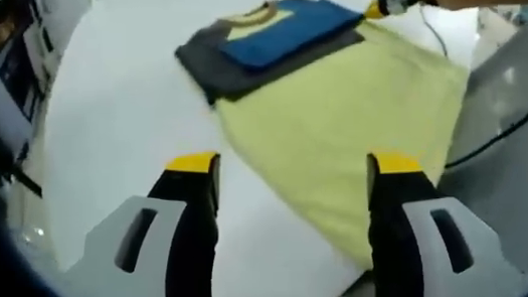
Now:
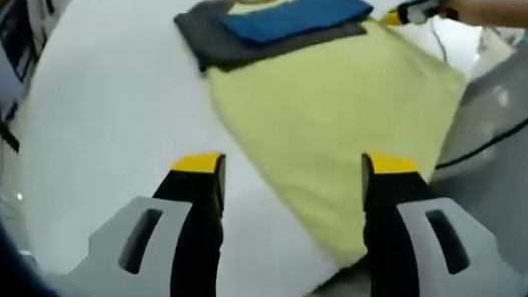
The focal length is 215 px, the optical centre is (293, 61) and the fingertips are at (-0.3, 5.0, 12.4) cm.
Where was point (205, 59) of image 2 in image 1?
[212, 91]
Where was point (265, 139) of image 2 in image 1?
[277, 162]
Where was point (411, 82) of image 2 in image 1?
[413, 83]
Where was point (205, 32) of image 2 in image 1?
[207, 63]
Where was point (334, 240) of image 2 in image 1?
[350, 246]
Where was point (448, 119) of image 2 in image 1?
[452, 116]
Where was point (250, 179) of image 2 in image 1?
[269, 201]
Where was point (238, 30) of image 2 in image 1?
[239, 56]
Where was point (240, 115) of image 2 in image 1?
[253, 142]
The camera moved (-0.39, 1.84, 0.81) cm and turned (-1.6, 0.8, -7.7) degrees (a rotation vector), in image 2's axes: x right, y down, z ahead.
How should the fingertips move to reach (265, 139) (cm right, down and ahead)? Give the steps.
Same point in image 1: (277, 162)
Lens distortion: too large to triangulate
Estimated depth ≈ 18.8 cm
Right of the camera ≈ -2.6 cm
Down from the camera ≈ 7.2 cm
From the fingertips = (right, down, depth) − fingertips = (-2.6, 7.2, 18.8) − (-0.3, 5.0, 12.4) = (-2.3, 2.2, 6.4) cm
Between the fingers? no
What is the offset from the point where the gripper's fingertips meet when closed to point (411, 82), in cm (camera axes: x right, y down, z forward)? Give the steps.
Same point in image 1: (413, 83)
Lens distortion: too large to triangulate
Estimated depth ≈ 28.4 cm
Right of the camera ≈ 17.7 cm
Down from the camera ≈ 3.0 cm
From the fingertips = (right, down, depth) − fingertips = (17.7, 3.0, 28.4) − (-0.3, 5.0, 12.4) = (18.0, -2.0, 16.0) cm
Between the fingers? no
